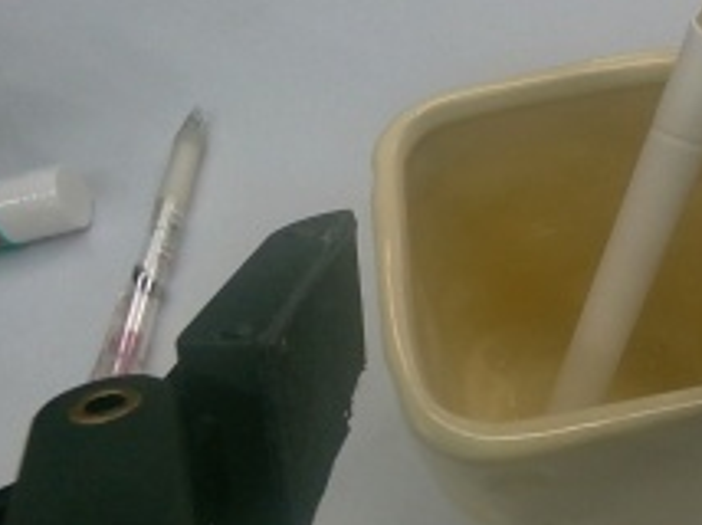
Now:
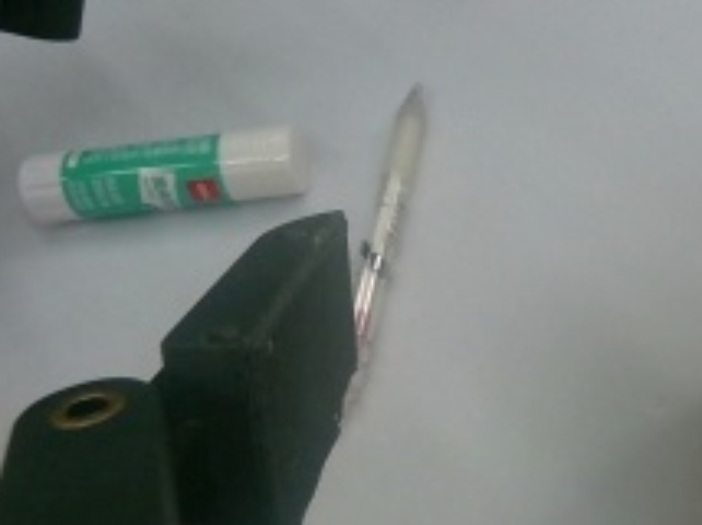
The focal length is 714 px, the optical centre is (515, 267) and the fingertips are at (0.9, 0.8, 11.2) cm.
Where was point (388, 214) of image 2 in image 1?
[160, 237]
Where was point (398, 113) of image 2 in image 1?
[175, 138]
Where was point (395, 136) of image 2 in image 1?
[171, 161]
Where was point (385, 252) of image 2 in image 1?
[157, 273]
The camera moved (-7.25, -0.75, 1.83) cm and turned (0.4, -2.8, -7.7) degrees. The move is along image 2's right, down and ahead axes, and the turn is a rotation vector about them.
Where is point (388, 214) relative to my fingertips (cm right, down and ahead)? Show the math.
In image 1: (160, 237)
Lens distortion: small
With the camera's turn undone = (160, 237) rotated by (-0.4, 2.8, 7.7) degrees = (209, 199)
Parallax in x = 209 - 388 = -179 px
Pixels from centre = 209 - 515 = -306 px
Depth = (focal length · move right - pixels from centre · move ahead) / parallax = (714 · (-7.25) - (-306) · 1.83) / (-179) = (-5176.5 - (-559.98)) / (-179) = -4616.52 / (-179) = 25.8 cm
Right of the camera = (x - centre x) · depth / focal length = (388 - 515) · 25.8 / 714 = -4.6 cm
Down from the camera = (y - centre y) · depth / focal length = (214 - 267) · 25.8 / 714 = -1.9 cm
From the fingertips = (right, down, depth) - fingertips = (-4.6, -1.9, 25.8) - (0.9, 0.8, 11.2) = (-5.5, -2.7, 14.6) cm
Would closing now pinch that exact spot? no
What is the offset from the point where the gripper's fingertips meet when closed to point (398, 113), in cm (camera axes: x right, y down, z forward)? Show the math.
In image 1: (175, 138)
Lens distortion: small
With the camera's turn undone = (175, 138) rotated by (-0.4, 2.8, 7.7) degrees = (237, 105)
Parallax in x = 237 - 398 = -161 px
Pixels from centre = 237 - 515 = -278 px
Depth = (focal length · move right - pixels from centre · move ahead) / parallax = (714 · (-7.25) - (-278) · 1.83) / (-161) = (-5176.5 - (-508.74)) / (-161) = -4667.76 / (-161) = 29.0 cm
Right of the camera = (x - centre x) · depth / focal length = (398 - 515) · 29.0 / 714 = -4.8 cm
Down from the camera = (y - centre y) · depth / focal length = (113 - 267) · 29.0 / 714 = -6.3 cm
From the fingertips = (right, down, depth) - fingertips = (-4.8, -6.3, 29.0) - (0.9, 0.8, 11.2) = (-5.7, -7.1, 17.8) cm
Would closing now pinch that exact spot? no
